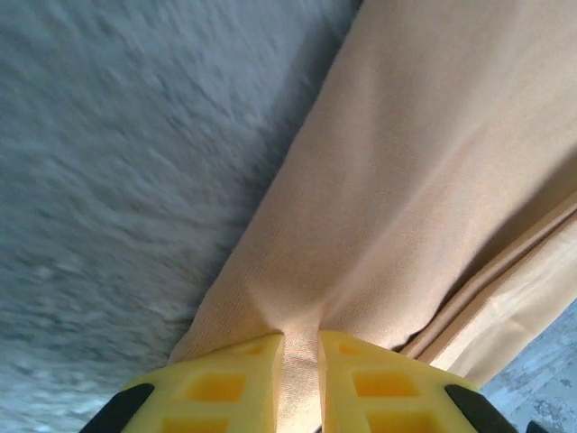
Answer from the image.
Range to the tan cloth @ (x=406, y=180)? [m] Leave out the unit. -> 0.077
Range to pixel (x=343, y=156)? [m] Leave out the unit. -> 0.066
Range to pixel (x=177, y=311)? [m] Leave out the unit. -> 0.069
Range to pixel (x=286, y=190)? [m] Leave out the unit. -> 0.065
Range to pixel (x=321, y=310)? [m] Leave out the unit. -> 0.091
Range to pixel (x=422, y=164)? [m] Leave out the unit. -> 0.077
